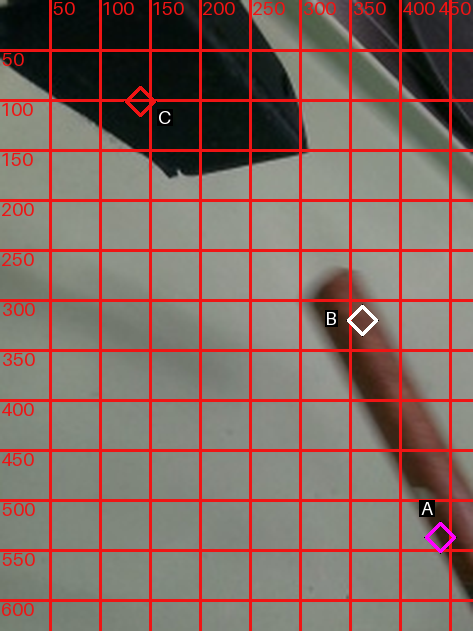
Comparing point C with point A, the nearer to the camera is point C.
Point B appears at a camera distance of 5.4 inches.
